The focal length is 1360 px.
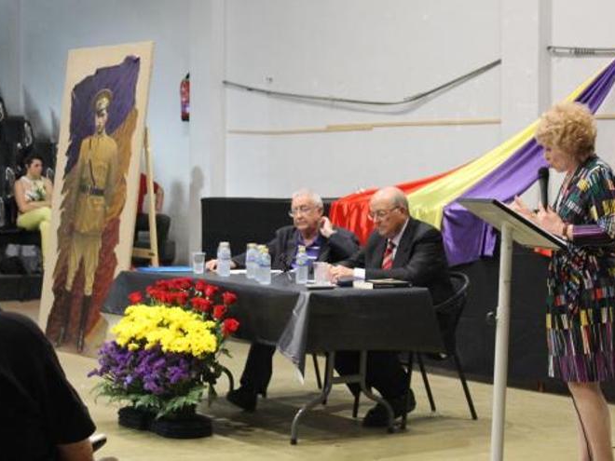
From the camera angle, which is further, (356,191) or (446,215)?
(356,191)

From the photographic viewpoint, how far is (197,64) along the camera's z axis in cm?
1177

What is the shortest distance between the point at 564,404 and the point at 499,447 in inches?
104

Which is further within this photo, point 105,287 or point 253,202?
point 253,202

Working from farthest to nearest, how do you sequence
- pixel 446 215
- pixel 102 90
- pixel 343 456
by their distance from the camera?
pixel 102 90 > pixel 446 215 > pixel 343 456

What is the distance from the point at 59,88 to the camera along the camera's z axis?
14.7 metres

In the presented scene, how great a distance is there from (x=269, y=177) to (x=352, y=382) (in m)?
5.43

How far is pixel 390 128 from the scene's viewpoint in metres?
9.93

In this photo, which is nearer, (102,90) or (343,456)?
(343,456)

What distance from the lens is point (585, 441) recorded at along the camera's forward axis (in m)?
4.47

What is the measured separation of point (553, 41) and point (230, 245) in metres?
3.23

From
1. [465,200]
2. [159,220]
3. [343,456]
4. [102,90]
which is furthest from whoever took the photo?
[159,220]

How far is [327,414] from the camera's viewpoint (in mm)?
6464

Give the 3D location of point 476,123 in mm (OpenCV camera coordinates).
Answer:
(1128, -715, 9072)

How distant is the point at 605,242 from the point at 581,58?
13.1 ft

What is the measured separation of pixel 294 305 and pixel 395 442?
747mm

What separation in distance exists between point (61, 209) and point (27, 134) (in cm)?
496

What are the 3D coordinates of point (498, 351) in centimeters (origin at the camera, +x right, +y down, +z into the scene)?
(60, 38, 428)

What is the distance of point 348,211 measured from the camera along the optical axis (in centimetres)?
851

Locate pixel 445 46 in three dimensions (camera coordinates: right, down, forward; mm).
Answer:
(953, -1271, 9373)

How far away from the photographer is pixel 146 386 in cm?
575

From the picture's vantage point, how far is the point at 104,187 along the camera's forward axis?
8.80 meters

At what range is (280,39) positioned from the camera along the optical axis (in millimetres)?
11093
